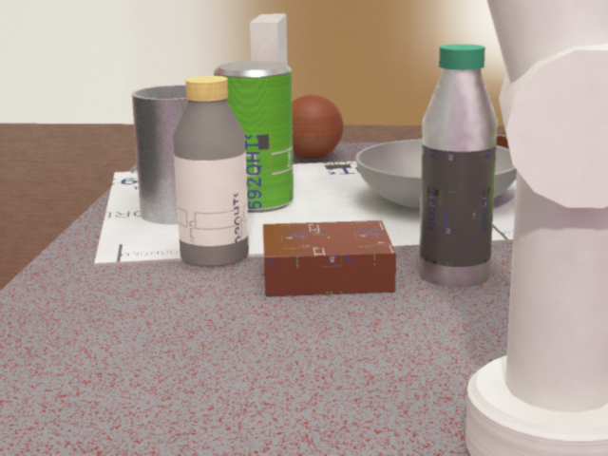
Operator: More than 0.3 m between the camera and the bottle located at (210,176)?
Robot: Yes.
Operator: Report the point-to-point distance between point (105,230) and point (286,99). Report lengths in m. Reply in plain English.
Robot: Somewhere around 0.19 m.
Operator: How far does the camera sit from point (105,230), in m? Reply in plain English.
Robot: Depth: 0.79 m.
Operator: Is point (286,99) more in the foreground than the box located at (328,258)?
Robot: No.
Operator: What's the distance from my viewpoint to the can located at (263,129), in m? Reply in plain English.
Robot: The can located at (263,129) sits about 0.81 m away.
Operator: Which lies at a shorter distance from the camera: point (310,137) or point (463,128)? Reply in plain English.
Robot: Point (463,128) is in front.
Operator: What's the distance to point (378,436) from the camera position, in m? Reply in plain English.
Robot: I'd estimate 0.48 m.
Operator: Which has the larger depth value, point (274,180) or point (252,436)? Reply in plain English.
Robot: It's point (274,180).
